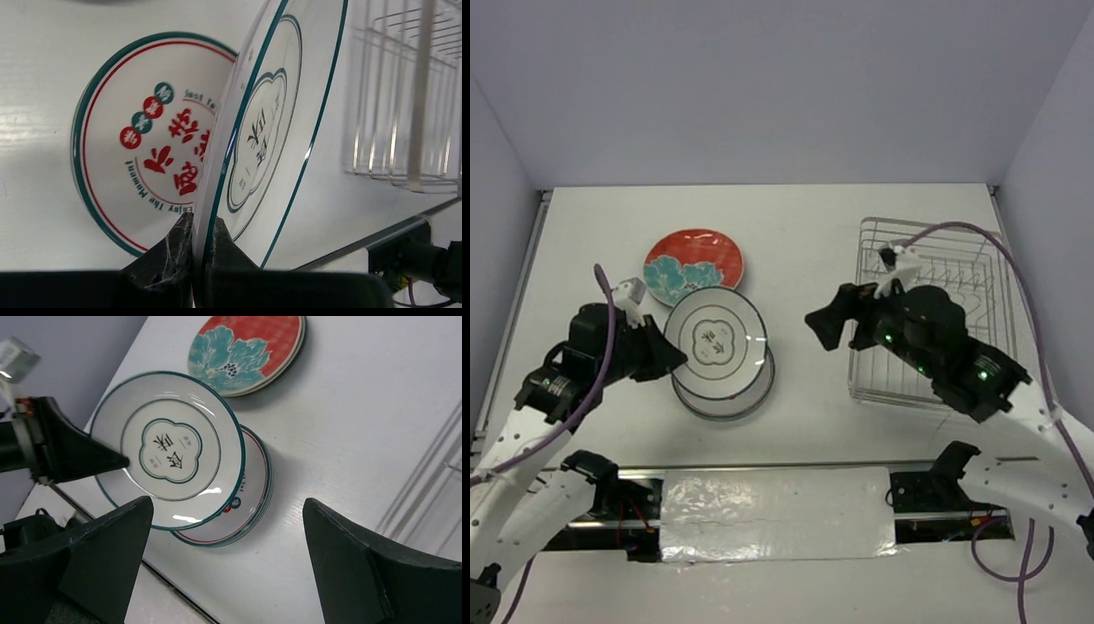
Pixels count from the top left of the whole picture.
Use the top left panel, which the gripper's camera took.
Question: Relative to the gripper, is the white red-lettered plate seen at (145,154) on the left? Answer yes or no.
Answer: Yes.

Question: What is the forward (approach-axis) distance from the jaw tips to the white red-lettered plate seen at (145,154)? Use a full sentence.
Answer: To be level with the white red-lettered plate seen at (145,154), the gripper must still advance 116 millimetres.

